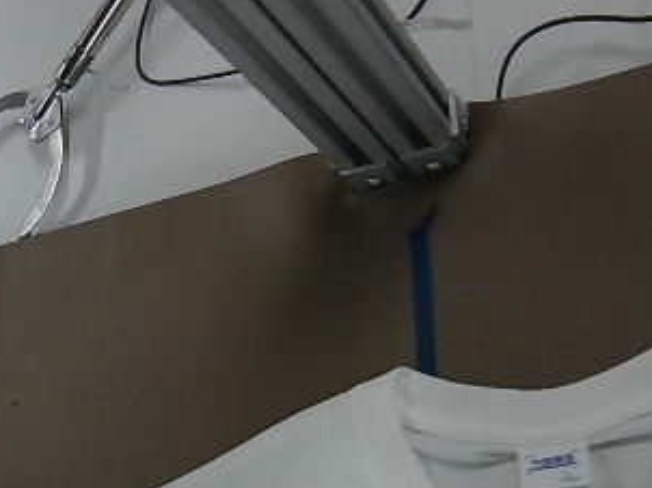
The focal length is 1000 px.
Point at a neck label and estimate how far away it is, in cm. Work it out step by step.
Position in the image: (555, 467)
Edge pixels: (518, 471), (587, 463)
Size in pixels = √((587 - 518)² + (471 - 463)²) = 69 px
Real size ≈ 3.0 cm
Depth = focal length · real size / size in pixels = 1000 · 3.0 / 69 = 43.5 cm
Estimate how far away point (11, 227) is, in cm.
83.1
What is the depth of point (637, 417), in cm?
43.9
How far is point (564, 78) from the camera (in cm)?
60.5
